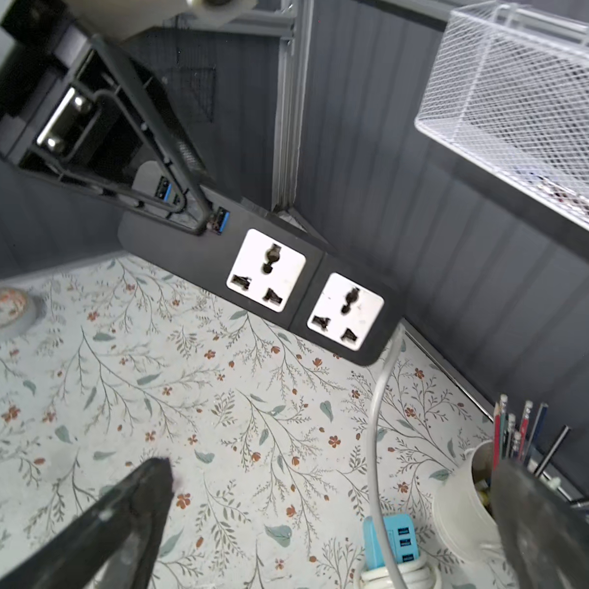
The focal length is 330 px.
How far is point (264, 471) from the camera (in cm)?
43.3
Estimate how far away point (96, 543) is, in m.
0.06
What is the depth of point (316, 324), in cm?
19.1
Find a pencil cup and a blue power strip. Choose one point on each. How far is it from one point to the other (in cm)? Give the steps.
Pencil cup: pixel (466, 526), depth ≈ 36.5 cm
Blue power strip: pixel (400, 528), depth ≈ 35.7 cm
Gap in the image plane ≈ 7.4 cm
Depth gap = 36.5 − 35.7 = 0.8 cm
Distance = √(gap in the image plane² + depth gap²) = √(7.4² + 0.8²) = 7.4 cm
